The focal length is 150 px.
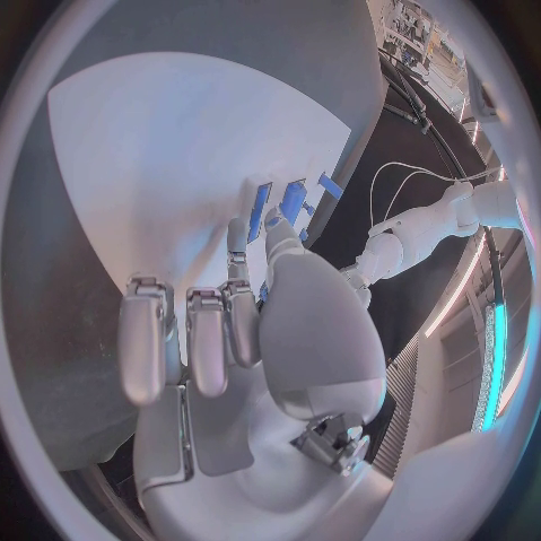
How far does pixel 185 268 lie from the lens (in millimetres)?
115

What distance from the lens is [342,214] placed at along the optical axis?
71.9 centimetres

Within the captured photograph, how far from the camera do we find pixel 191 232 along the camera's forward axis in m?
0.099

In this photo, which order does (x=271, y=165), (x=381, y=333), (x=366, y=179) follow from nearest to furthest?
(x=271, y=165) < (x=366, y=179) < (x=381, y=333)

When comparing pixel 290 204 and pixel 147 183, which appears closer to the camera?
pixel 147 183

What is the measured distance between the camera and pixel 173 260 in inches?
3.87

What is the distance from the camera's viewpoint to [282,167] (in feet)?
0.470

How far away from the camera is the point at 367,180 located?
0.580 metres

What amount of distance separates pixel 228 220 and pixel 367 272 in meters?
0.336

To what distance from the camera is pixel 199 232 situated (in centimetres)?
10.6

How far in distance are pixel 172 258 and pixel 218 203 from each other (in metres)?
0.047

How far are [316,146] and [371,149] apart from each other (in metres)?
0.587

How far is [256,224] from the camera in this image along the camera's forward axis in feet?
0.478

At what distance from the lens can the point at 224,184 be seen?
99 millimetres

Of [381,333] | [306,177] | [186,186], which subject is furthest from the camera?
[381,333]

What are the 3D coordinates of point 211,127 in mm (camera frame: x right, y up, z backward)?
(-31, 63, -66)

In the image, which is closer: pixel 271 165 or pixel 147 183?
pixel 147 183

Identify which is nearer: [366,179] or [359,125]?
[359,125]

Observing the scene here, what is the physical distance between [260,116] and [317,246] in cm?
85.6

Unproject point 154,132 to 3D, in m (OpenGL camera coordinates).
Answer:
(-0.051, 0.049, -0.045)

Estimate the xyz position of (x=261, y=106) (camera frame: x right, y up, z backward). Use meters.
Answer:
(-0.005, 0.088, -0.080)

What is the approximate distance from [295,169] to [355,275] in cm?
27.6
